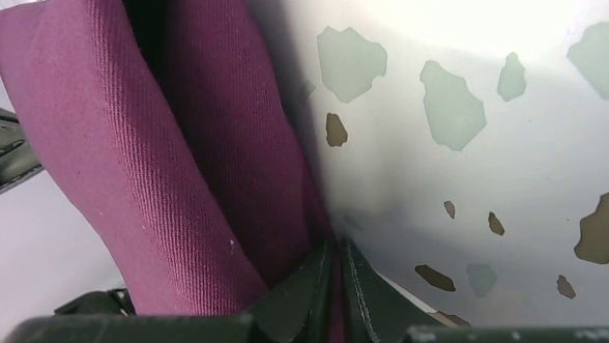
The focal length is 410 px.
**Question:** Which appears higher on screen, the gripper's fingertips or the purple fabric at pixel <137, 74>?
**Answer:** In the image, the purple fabric at pixel <137, 74> appears higher than the gripper's fingertips.

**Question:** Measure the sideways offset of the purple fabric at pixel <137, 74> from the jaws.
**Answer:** Around 4.2 cm left.

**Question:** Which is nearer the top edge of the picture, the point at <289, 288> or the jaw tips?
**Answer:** The jaw tips are closer to the top edge than the point at <289, 288>.

